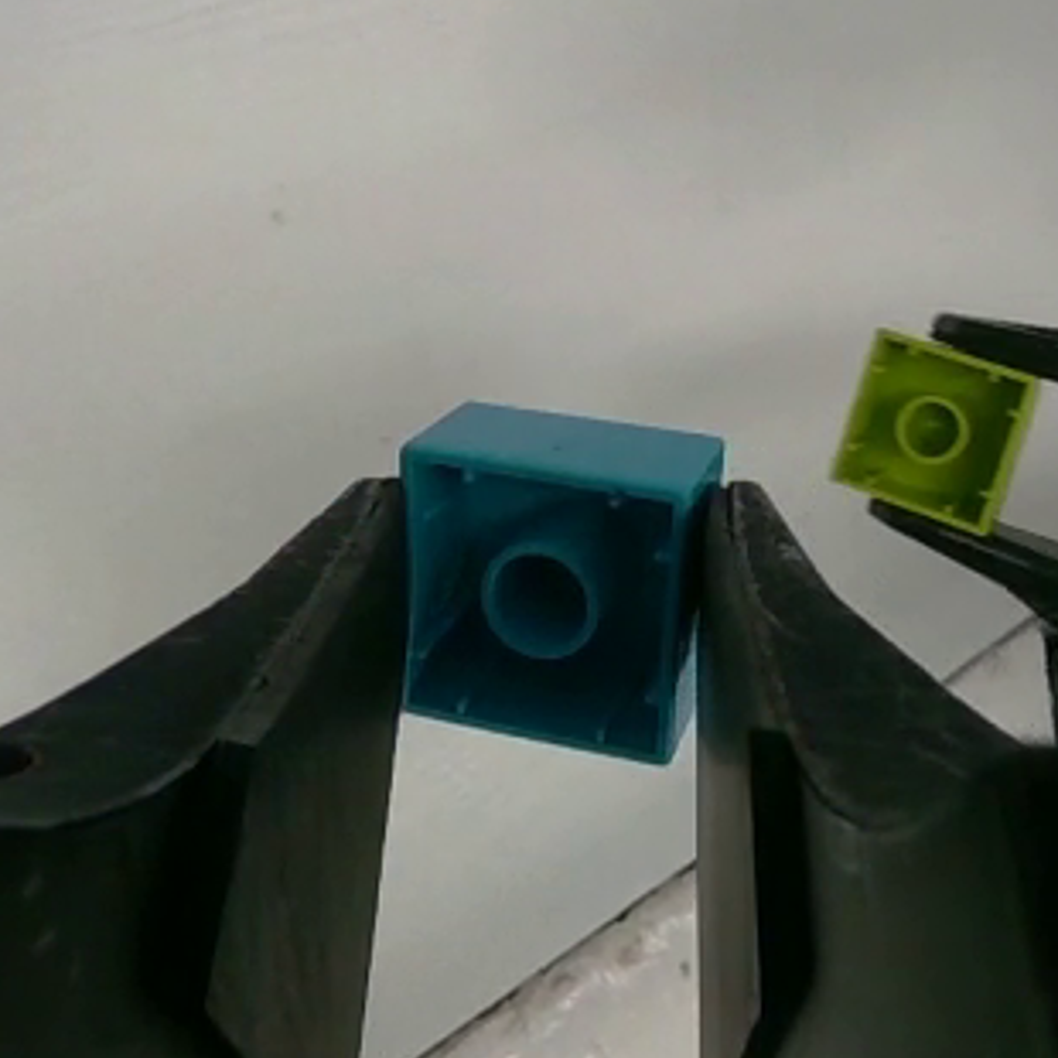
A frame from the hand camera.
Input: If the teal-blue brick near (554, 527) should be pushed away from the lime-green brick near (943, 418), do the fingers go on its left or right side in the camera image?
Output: right
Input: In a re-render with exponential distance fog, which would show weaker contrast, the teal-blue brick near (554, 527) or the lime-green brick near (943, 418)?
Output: the lime-green brick
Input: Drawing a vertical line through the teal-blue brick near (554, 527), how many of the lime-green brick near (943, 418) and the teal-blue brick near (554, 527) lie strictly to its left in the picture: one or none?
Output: none
